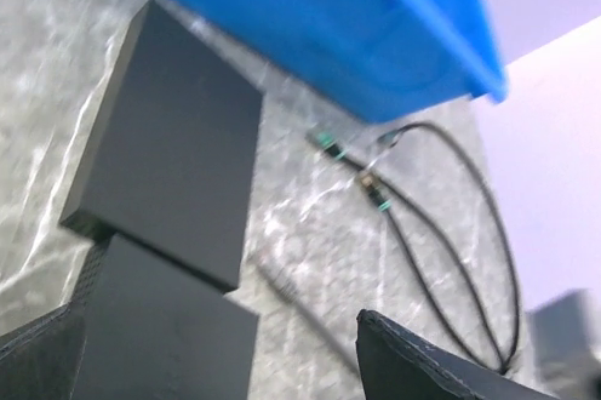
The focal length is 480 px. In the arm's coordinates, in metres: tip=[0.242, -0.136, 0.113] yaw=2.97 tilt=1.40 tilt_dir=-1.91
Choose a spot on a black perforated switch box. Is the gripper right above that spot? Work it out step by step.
Black perforated switch box: pixel (165, 170)
Going straight down, the gripper lands at: (99, 358)
Error right in the picture ≈ 0.020 m
Error up in the picture ≈ 0.105 m
Picture right, in the arm's axes = (cos(yaw), sin(yaw)) = (cos(2.97), sin(2.97)) = (-0.985, 0.171)
Picture up, in the arm's axes = (-sin(yaw), cos(yaw)) = (-0.171, -0.985)
Move = error right · picture right + error up · picture up = 0.020 · (-0.985, 0.171) + 0.105 · (-0.171, -0.985) = (-0.038, -0.100) m
New position = tip + move = (0.242, -0.136) + (-0.038, -0.100) = (0.204, -0.236) m
Length of the move = √((-0.038)² + (-0.100)²) = 0.107 m
Lined up (within 0.02 m)? 0.107 ≥ 0.02, so no
